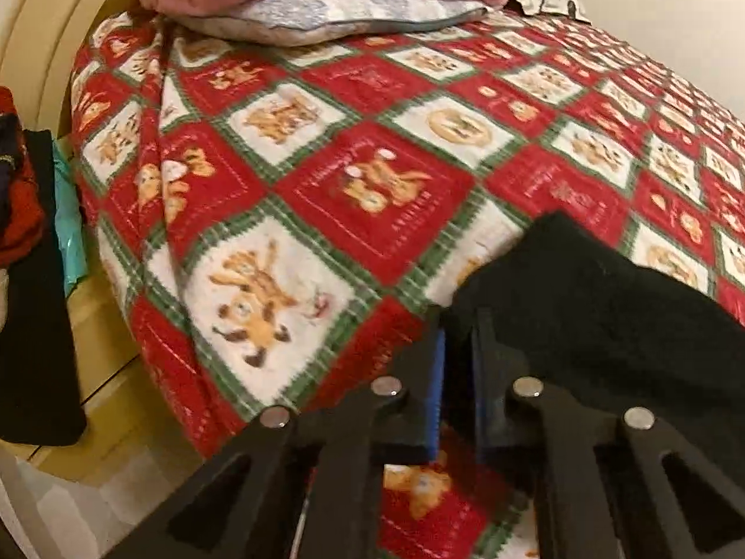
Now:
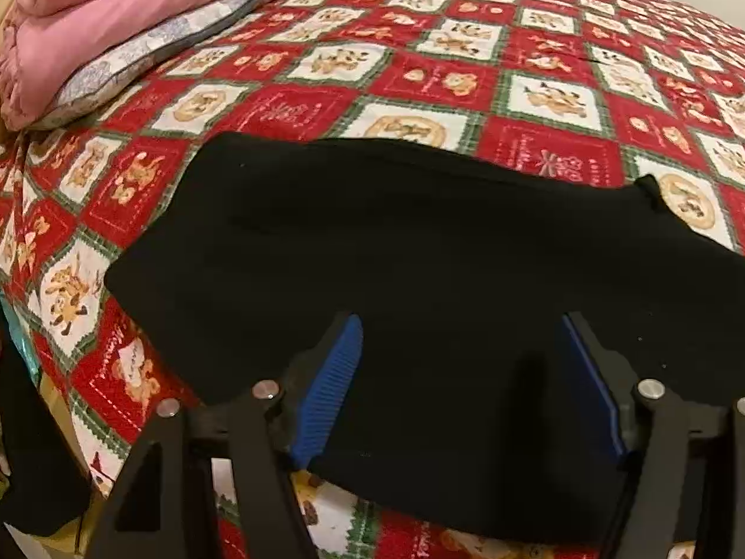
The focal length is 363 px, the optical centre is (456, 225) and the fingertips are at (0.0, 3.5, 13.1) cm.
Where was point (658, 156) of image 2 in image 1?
out of view
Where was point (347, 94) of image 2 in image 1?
[620, 201]
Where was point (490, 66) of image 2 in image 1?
[703, 213]
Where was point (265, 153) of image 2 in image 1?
[621, 266]
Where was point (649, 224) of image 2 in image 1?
out of view
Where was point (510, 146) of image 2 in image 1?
[734, 310]
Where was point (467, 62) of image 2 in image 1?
[688, 202]
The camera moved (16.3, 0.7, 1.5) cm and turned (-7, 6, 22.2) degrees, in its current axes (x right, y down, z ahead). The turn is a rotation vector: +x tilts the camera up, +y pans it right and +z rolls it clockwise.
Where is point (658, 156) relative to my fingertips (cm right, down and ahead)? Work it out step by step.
In image 1: out of view, so can't triangulate
Depth by eye ≈ 24.1 cm
Right of the camera ≈ 15.3 cm
Down from the camera ≈ -5.2 cm
Offset = (right, down, depth) − fingertips = (15.3, -5.2, 24.1) − (0.0, 3.5, 13.1) = (15.3, -8.7, 11.0) cm
Between the fingers? no
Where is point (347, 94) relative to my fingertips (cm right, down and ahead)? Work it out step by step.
In image 1: (620, 201)
Lens distortion: too large to triangulate
Depth by eye ≈ 25.7 cm
Right of the camera ≈ -8.4 cm
Down from the camera ≈ -10.1 cm
Offset = (right, down, depth) − fingertips = (-8.4, -10.1, 25.7) − (0.0, 3.5, 13.1) = (-8.4, -13.6, 12.6) cm
Between the fingers? no
